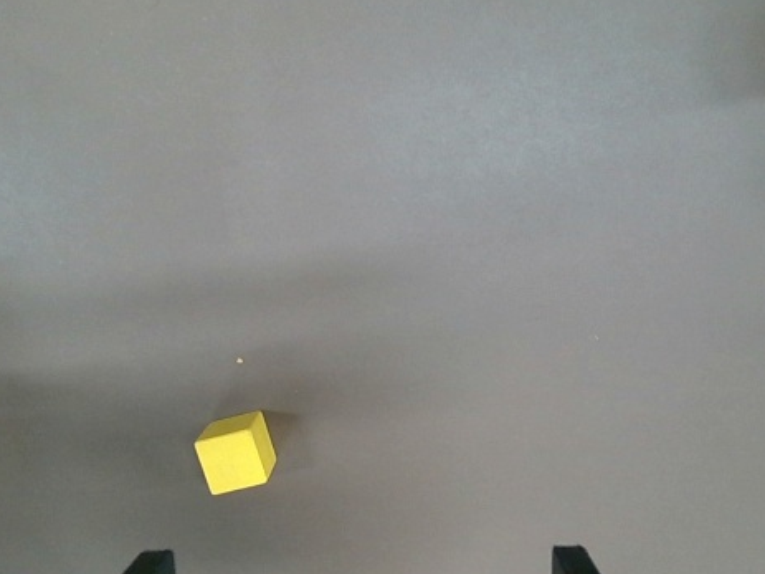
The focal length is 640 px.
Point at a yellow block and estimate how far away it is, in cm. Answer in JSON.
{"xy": [235, 452], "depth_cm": 51.7}
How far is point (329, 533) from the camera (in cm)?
58.9
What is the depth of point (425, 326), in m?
0.548
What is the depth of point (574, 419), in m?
0.566
